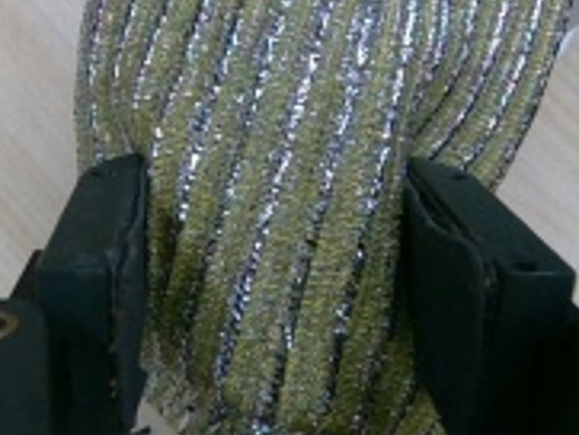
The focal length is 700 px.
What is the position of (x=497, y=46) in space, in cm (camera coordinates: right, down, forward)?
(3.1, -2.6, 10.6)

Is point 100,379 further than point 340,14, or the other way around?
point 340,14

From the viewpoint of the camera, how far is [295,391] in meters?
0.092

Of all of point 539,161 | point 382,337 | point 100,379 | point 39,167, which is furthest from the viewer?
point 539,161

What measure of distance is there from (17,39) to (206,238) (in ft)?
0.446

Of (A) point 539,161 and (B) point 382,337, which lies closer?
(B) point 382,337

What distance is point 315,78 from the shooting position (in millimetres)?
93

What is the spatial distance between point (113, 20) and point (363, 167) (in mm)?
44

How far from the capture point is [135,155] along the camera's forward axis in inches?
3.80

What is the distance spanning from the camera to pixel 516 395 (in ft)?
0.254

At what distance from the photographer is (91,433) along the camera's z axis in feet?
0.246

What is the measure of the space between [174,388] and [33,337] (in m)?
0.034

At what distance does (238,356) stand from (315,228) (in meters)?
0.019

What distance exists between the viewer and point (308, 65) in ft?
0.307

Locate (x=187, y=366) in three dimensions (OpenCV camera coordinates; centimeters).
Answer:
(-1.4, 2.0, 9.4)

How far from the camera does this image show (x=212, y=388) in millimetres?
93

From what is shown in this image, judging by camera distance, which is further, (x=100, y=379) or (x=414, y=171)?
(x=414, y=171)

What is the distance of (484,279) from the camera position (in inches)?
2.92

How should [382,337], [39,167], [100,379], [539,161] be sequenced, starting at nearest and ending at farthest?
[100,379] < [382,337] < [39,167] < [539,161]

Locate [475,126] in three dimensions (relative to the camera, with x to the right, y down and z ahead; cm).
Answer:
(2.7, -1.4, 10.6)

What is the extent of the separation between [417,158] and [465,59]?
1.7 centimetres

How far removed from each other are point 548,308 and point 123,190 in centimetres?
5.0

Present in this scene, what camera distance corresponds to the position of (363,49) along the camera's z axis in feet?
0.308
